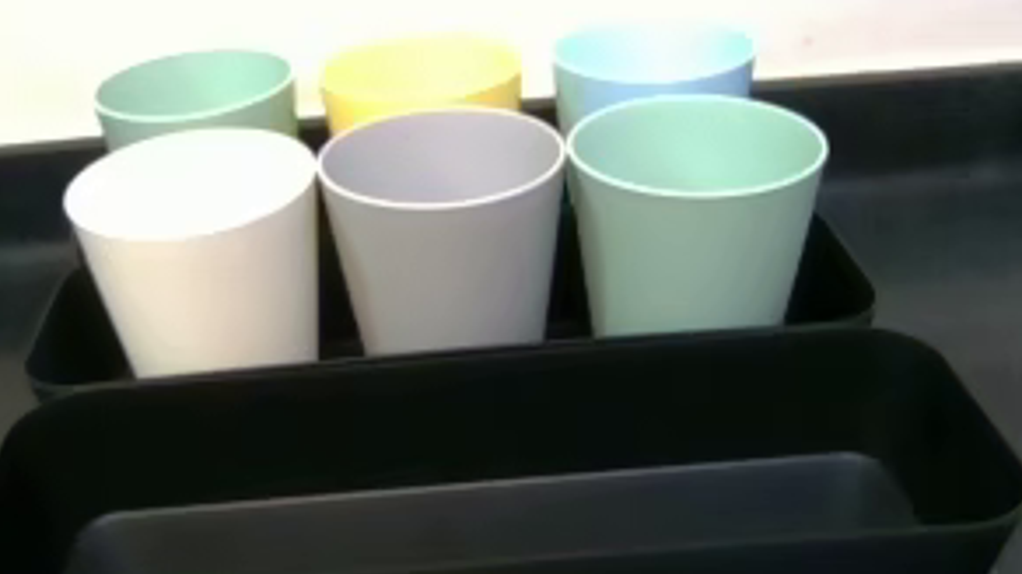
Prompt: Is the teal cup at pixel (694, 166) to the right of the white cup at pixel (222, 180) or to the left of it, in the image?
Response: Right

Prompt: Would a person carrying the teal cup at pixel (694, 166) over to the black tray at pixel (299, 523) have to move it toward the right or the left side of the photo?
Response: Left

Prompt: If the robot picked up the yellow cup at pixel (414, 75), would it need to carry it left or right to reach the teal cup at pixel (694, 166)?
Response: Right

